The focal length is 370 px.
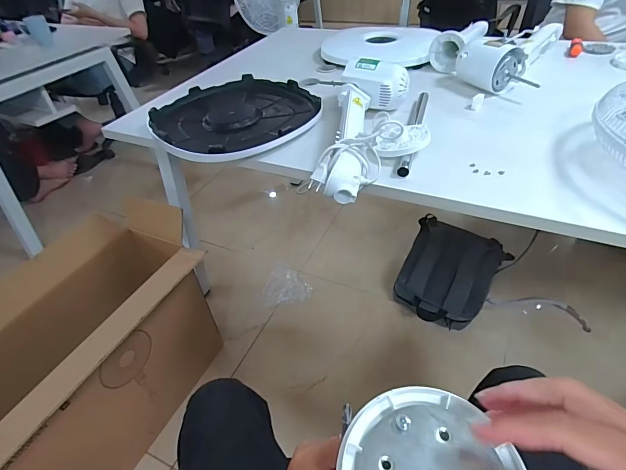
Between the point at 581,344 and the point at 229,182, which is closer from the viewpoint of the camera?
the point at 581,344

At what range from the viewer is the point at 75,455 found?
938mm

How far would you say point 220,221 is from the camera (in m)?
1.926

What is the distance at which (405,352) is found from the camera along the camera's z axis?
1217 mm

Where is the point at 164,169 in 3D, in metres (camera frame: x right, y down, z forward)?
(-0.489, -0.216, 1.218)

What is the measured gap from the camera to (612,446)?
17.1 centimetres

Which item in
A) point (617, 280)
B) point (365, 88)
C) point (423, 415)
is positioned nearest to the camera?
point (423, 415)

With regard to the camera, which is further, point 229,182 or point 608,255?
point 229,182

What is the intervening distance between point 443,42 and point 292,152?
0.622 meters

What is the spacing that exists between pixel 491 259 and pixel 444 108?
69.6 cm

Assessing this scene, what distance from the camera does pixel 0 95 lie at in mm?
1684

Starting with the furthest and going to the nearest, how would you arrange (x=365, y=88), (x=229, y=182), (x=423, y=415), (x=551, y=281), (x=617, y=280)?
(x=229, y=182)
(x=551, y=281)
(x=617, y=280)
(x=365, y=88)
(x=423, y=415)

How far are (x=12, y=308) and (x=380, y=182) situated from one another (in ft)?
3.175

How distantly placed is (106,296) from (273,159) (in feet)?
2.184

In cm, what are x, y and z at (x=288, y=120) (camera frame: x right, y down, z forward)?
(-5.9, -28.1, 90.7)

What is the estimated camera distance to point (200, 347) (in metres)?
1.226

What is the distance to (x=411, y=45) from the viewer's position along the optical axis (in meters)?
1.272

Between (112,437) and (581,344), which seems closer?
(112,437)

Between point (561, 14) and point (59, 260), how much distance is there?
2028mm

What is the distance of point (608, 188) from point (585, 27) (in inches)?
43.02

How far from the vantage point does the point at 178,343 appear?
1.106m

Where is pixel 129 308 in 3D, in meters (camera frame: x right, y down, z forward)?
(-0.417, 0.168, 0.843)

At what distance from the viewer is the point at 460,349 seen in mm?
1296
